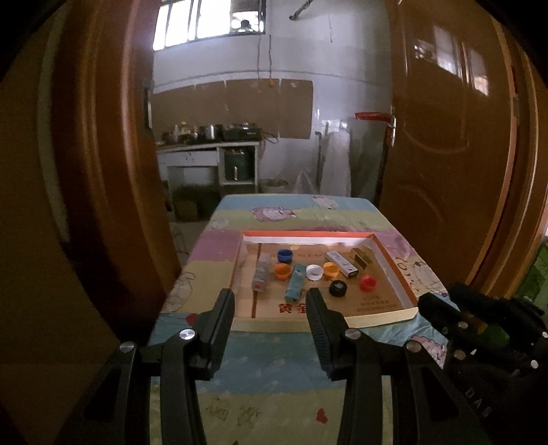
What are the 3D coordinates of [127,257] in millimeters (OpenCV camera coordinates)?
(-192, 24, 231)

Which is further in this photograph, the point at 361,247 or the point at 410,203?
the point at 410,203

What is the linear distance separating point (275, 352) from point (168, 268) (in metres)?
0.227

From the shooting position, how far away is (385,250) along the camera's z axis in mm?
389

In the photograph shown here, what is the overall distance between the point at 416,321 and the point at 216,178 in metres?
2.012

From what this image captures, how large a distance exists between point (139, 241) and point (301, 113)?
83.72 inches

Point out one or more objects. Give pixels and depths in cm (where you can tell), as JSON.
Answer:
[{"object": "gold box", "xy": [362, 259], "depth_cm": 38.1}, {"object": "pastel cartoon cloth", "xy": [274, 387], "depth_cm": 20.2}, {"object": "white box", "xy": [343, 269], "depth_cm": 36.5}, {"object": "shallow cardboard tray", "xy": [394, 270], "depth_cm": 34.8}, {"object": "clear bottle", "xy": [262, 276]}, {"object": "teal tube", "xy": [295, 283], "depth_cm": 33.6}]

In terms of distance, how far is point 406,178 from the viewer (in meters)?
0.859

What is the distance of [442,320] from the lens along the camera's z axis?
0.307 feet

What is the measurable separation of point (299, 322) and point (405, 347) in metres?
0.206

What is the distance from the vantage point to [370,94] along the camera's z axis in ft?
5.585

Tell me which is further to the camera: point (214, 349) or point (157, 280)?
point (157, 280)

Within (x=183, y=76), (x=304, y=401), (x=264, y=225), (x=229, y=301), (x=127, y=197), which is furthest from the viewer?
(x=183, y=76)

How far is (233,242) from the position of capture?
466 millimetres

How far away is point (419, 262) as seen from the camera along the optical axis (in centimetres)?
40.0

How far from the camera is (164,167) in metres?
1.659

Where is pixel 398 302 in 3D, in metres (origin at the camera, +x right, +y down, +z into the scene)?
(0.220, 0.110, 0.306)

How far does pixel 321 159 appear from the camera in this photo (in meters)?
2.051
